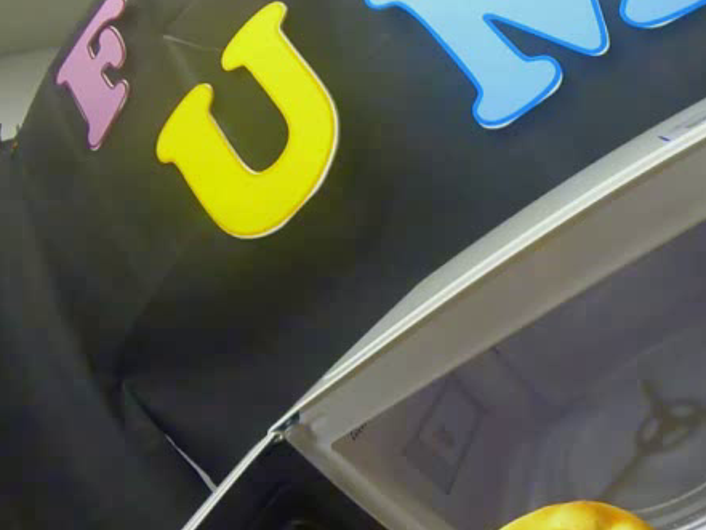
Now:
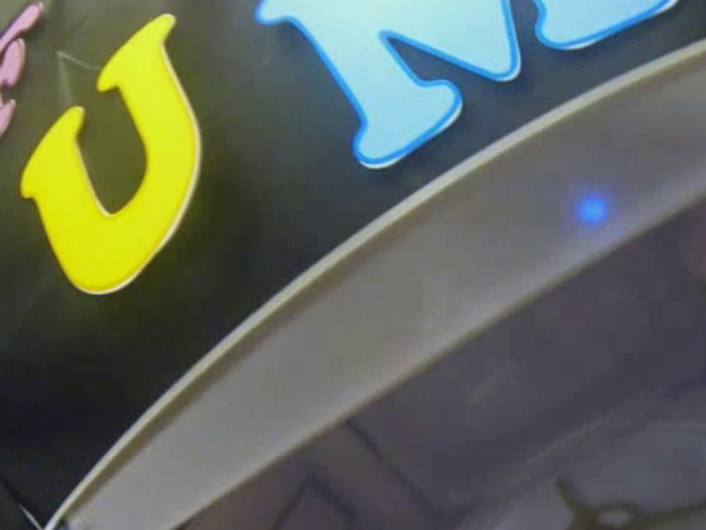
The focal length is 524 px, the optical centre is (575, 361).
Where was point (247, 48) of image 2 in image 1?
[361, 30]
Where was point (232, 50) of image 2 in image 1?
[347, 32]
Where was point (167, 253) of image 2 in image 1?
[313, 203]
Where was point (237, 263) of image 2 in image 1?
[378, 211]
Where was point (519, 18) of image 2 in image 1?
[604, 1]
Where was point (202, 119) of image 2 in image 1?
[333, 92]
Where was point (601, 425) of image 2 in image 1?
[681, 342]
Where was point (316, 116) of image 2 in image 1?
[436, 87]
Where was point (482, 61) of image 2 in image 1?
[576, 39]
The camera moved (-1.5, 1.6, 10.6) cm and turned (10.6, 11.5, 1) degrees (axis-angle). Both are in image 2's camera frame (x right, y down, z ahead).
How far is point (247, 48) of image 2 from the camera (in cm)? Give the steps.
Same point in image 1: (361, 30)
Lens distortion: too large to triangulate
Depth ≈ 37.2 cm
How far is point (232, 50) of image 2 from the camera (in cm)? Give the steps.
Same point in image 1: (347, 32)
Lens distortion: too large to triangulate
Depth ≈ 37.0 cm
